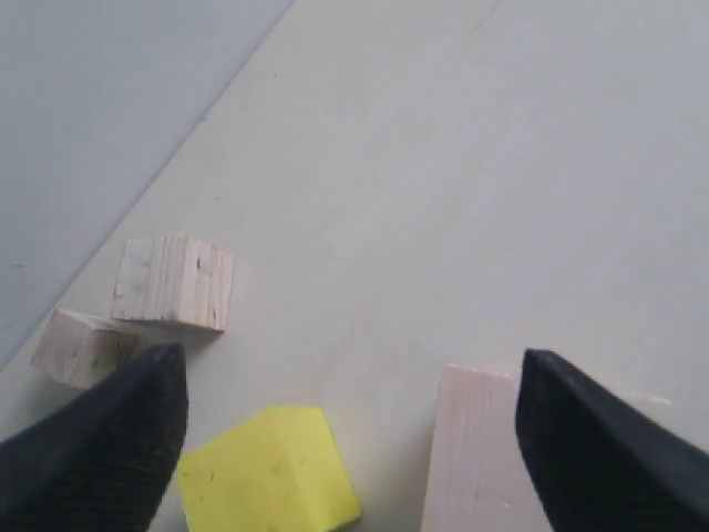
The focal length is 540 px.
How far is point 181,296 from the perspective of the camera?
314 mm

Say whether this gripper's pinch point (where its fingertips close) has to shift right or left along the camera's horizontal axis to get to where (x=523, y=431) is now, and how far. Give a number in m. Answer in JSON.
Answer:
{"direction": "right", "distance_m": 0.035}

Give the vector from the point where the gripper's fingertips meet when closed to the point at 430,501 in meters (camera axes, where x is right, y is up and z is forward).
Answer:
(0.027, -0.063, 0.082)

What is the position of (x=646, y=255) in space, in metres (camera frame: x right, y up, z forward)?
(0.146, -0.007, 0.273)

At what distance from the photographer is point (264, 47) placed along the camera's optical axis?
41.3 centimetres

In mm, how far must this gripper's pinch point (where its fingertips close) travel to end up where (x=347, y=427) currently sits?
197

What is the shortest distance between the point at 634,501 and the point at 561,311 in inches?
8.44

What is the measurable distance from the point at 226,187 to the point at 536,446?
31.4 cm

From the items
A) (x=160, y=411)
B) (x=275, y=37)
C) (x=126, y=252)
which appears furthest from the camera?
(x=275, y=37)

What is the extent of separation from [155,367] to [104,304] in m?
0.328

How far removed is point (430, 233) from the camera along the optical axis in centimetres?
31.9

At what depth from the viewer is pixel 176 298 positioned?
314 millimetres

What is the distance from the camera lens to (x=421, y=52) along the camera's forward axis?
0.358 metres

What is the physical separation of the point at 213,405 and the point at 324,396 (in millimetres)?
75

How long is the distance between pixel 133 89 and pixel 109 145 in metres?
0.043

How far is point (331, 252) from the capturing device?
340 mm

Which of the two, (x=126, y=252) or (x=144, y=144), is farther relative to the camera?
(x=144, y=144)

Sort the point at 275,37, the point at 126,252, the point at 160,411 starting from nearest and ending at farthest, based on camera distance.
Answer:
the point at 160,411
the point at 126,252
the point at 275,37

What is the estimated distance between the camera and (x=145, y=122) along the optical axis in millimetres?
387

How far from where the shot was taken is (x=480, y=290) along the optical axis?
0.298 metres

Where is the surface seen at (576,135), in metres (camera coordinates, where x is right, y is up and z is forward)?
(0.124, 0.058, 0.303)

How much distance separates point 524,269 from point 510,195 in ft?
0.143

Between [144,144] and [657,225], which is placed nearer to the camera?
[657,225]

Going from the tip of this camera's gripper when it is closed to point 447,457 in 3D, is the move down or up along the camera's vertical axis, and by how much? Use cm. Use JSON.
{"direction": "down", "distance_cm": 4.8}

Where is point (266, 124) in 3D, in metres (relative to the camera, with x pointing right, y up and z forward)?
(-0.061, 0.083, 0.390)

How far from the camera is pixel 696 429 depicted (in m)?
0.245
